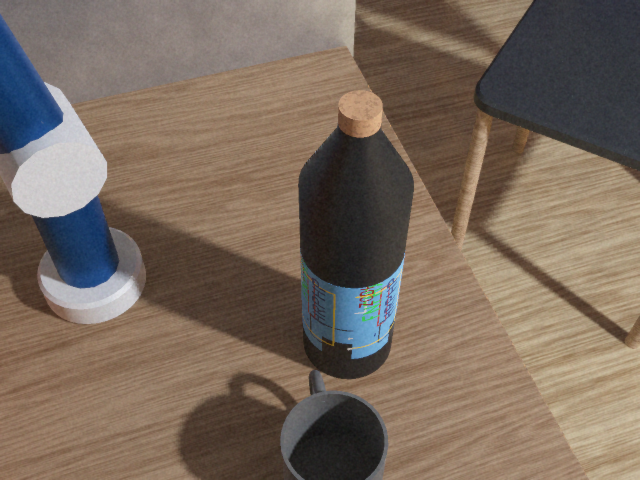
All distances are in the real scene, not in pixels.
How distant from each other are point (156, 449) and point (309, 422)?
14.4 cm

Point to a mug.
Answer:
(333, 437)

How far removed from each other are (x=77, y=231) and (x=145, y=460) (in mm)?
215

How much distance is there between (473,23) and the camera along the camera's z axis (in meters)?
2.100

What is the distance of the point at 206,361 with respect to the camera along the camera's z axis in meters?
0.754

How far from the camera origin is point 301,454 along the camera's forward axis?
0.692 metres

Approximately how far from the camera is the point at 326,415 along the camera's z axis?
67.5 cm

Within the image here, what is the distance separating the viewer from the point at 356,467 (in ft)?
2.246

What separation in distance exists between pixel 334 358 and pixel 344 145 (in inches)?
9.83

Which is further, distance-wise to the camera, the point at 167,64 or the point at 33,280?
the point at 167,64

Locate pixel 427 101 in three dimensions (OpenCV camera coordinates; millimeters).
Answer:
(266, -342, 1908)

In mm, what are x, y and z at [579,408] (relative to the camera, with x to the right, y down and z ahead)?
(472, 307, 1405)

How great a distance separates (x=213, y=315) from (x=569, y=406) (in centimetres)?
86.8

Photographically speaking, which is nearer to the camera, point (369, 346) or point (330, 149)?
point (330, 149)

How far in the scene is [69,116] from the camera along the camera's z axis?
64.0cm

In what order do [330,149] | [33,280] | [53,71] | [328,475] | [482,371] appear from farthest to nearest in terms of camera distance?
[53,71]
[33,280]
[482,371]
[328,475]
[330,149]

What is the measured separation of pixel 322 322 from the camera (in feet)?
2.216

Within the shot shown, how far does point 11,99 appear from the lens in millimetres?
568
